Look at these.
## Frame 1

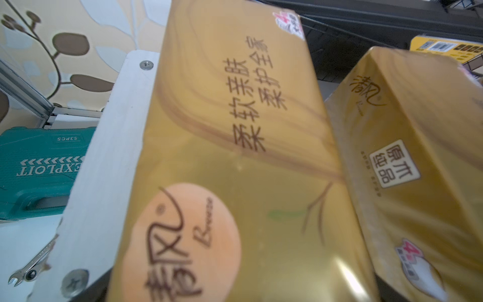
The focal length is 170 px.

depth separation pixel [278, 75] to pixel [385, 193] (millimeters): 25
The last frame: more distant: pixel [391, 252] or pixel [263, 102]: pixel [391, 252]
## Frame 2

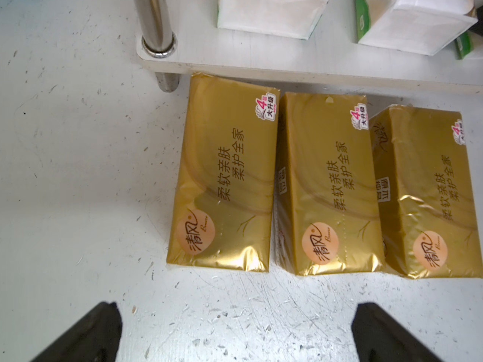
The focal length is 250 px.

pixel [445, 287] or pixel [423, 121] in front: pixel [423, 121]
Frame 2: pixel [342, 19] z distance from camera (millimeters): 259
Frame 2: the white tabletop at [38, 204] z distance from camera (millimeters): 242
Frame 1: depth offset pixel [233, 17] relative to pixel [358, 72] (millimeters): -31
